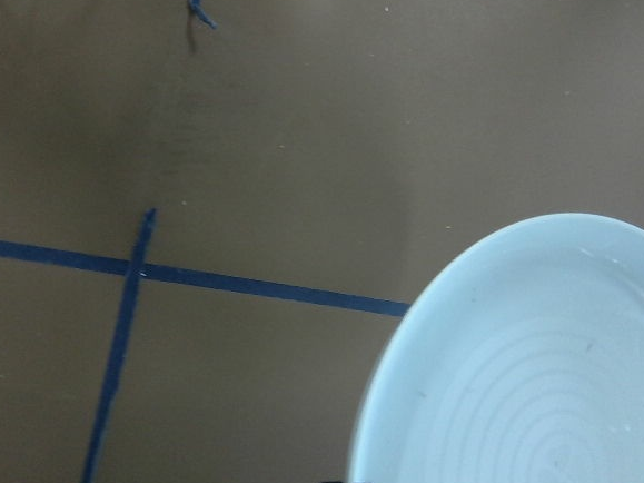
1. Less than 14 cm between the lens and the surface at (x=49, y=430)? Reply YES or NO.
NO
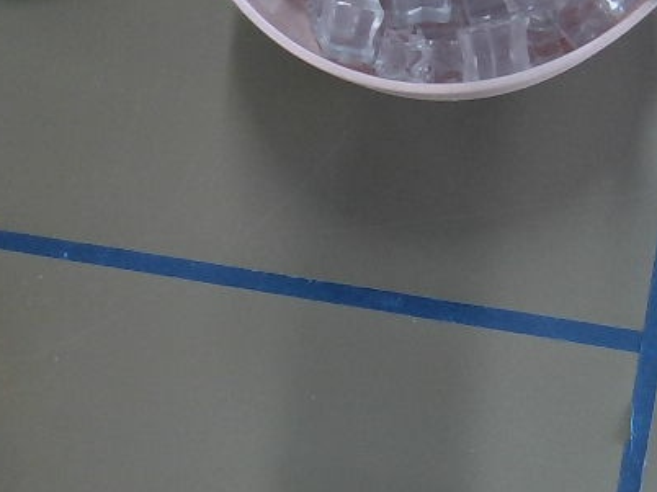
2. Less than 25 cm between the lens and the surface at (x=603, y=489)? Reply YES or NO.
NO
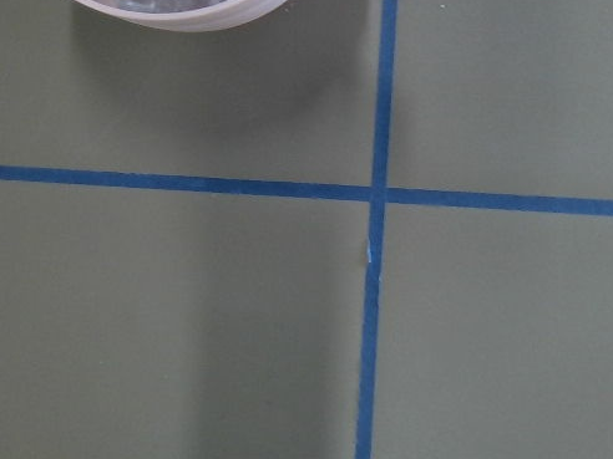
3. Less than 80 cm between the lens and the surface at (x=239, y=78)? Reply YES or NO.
YES
